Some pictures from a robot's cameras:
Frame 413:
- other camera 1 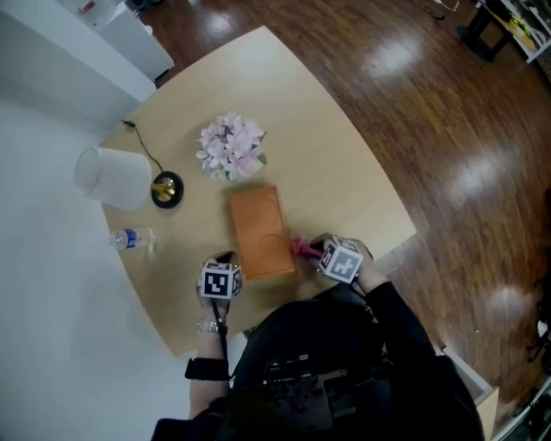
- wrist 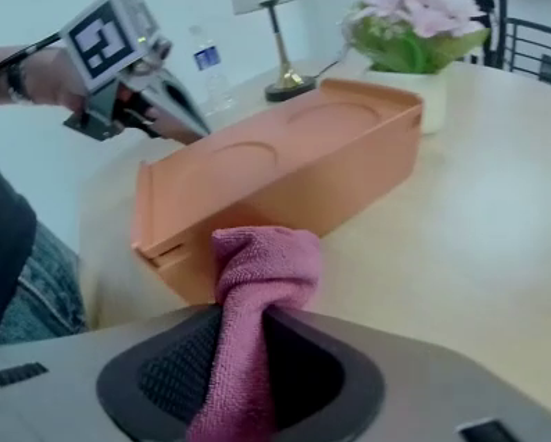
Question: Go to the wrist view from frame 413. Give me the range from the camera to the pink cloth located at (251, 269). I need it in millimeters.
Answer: 106 mm.

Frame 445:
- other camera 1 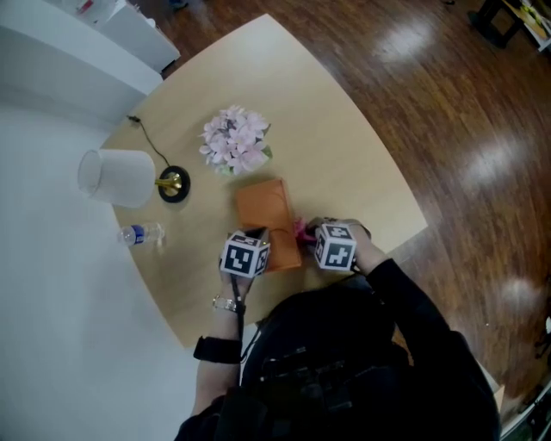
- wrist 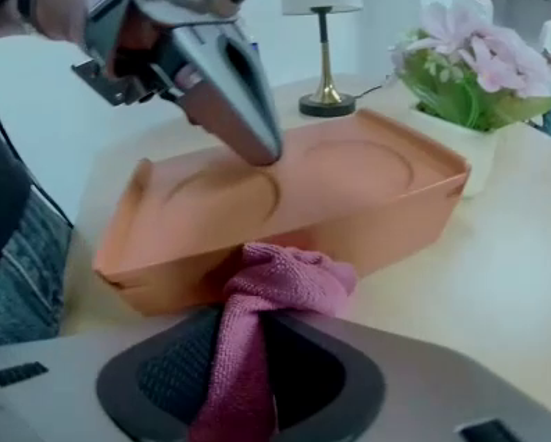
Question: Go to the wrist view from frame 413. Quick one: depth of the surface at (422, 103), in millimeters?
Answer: 147 mm.

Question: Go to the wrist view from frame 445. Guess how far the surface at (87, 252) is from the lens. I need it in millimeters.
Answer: 204 mm.

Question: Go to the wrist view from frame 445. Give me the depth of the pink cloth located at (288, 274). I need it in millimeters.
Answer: 104 mm.

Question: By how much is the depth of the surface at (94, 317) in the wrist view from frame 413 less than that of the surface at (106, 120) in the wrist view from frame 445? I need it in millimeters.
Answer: 290 mm.

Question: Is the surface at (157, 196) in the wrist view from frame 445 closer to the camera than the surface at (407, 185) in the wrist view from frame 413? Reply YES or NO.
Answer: YES.

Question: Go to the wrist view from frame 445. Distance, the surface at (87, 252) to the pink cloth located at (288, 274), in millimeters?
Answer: 262 mm.

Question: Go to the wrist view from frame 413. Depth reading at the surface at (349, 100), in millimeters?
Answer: 192 mm.

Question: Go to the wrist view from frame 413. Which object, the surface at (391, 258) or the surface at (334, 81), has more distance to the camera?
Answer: The surface at (334, 81).

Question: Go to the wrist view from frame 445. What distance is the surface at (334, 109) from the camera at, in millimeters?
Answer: 392 mm.

